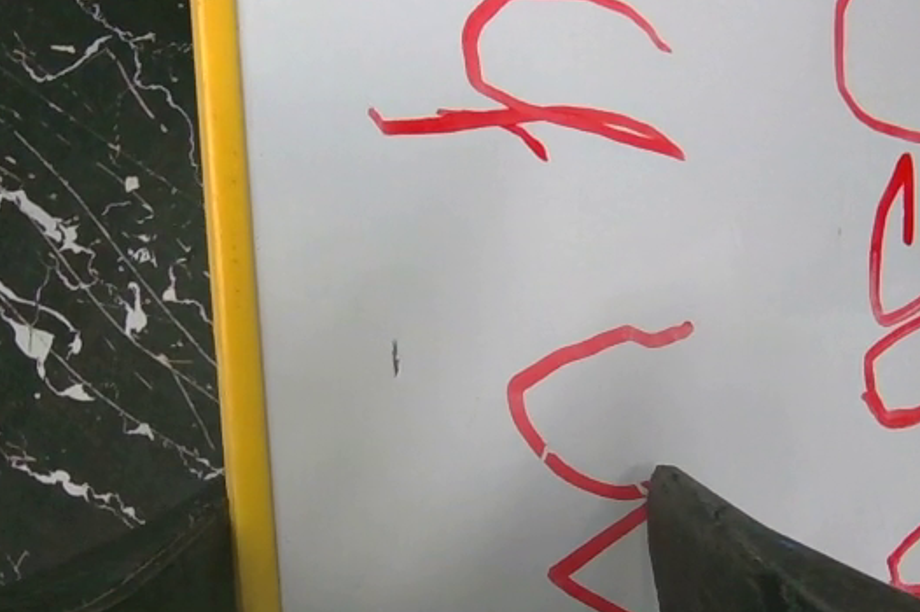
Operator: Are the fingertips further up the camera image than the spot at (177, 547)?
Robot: yes
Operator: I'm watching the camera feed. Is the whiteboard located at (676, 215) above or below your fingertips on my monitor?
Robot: above
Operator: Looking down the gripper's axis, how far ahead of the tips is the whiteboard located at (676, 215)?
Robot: approx. 46 mm
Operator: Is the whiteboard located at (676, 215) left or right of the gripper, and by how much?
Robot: 44 mm to the right
